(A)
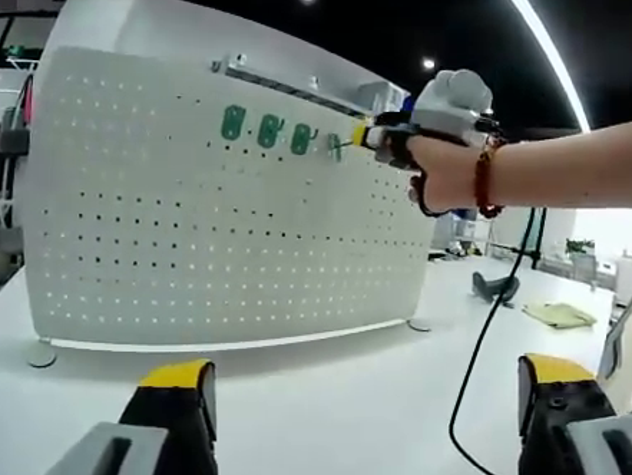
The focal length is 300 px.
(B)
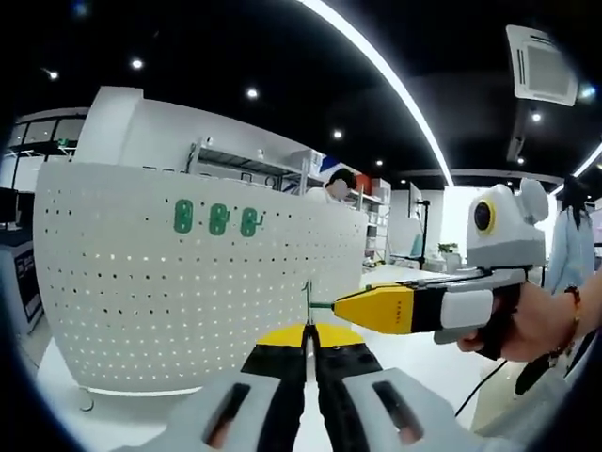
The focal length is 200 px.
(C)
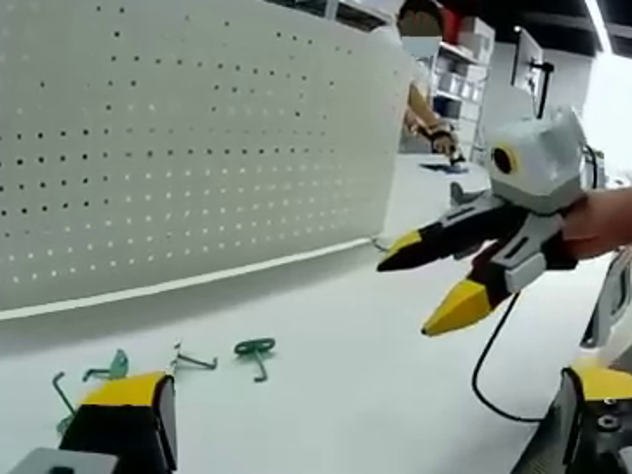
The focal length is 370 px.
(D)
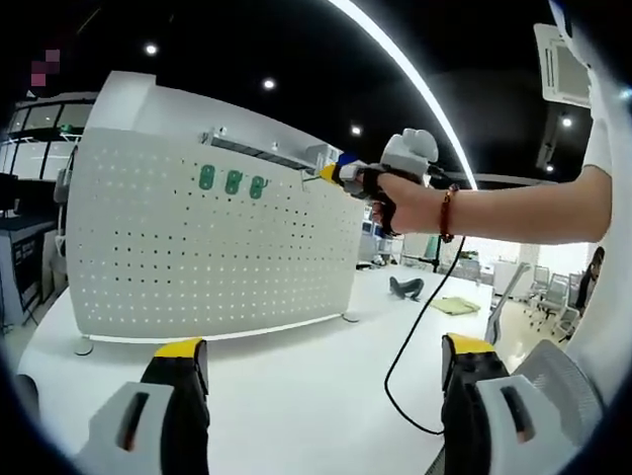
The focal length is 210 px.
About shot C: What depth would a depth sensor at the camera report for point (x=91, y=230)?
14.5 inches

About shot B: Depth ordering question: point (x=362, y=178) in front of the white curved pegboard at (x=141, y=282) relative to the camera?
no

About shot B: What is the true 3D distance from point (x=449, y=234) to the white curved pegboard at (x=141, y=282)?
229.5 inches

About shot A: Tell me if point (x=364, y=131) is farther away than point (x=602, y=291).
no

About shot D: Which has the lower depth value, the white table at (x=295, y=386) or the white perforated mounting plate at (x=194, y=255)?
the white table

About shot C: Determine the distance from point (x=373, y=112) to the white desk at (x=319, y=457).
20.3 inches

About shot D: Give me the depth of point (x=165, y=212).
11.5 inches

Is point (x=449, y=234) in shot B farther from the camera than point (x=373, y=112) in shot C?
yes

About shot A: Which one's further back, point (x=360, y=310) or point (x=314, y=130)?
point (x=360, y=310)

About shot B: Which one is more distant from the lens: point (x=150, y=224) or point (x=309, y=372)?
point (x=309, y=372)

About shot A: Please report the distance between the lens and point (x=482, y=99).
9.6 inches

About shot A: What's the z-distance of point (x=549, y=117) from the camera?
136.0 inches

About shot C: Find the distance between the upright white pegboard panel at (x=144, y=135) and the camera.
14.5 inches

